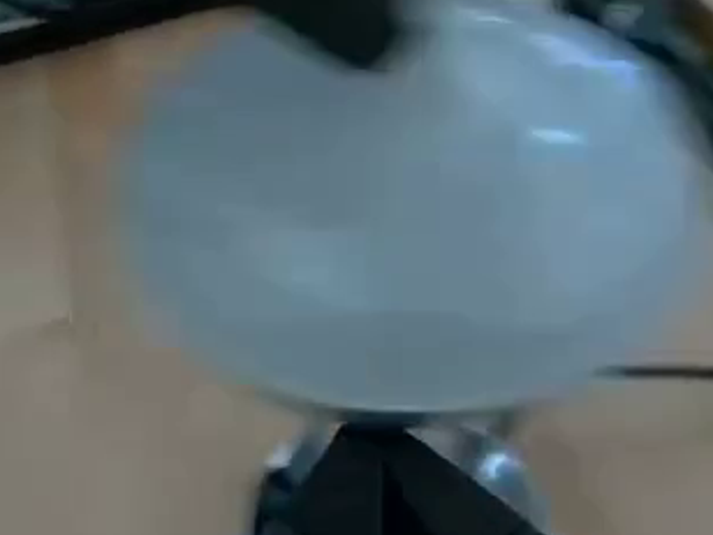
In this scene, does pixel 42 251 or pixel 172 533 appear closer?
pixel 172 533

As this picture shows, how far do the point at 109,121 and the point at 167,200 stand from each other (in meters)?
0.32

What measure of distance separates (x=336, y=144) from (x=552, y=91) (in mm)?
35

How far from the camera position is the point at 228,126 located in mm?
124

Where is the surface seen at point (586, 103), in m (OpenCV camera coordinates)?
(0.036, -0.026, 0.123)

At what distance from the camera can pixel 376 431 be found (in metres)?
0.10

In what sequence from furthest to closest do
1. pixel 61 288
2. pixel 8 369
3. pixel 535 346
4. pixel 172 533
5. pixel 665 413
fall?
pixel 61 288, pixel 8 369, pixel 665 413, pixel 172 533, pixel 535 346

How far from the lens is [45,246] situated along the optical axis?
1.158ft

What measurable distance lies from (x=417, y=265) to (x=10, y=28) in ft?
1.41

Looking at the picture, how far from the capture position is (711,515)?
24.8 cm

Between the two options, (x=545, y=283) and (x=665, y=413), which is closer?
(x=545, y=283)

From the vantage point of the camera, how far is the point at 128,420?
285 mm

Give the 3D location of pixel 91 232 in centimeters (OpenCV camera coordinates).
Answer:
(-12.8, -1.7, 35.7)

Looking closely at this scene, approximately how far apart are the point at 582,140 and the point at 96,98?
0.37 m

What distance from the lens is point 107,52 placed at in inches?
18.20

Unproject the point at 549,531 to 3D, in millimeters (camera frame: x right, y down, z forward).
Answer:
(63, 87, 247)

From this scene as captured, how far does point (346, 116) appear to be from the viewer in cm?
12.3

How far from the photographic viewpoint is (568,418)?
27.5 centimetres

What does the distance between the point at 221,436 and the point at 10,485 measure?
8.2 centimetres

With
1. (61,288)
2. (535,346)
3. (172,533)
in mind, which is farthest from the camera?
(61,288)

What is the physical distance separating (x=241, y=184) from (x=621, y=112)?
6.1 cm

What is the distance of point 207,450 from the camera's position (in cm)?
27.4

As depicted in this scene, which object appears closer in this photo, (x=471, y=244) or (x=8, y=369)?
(x=471, y=244)
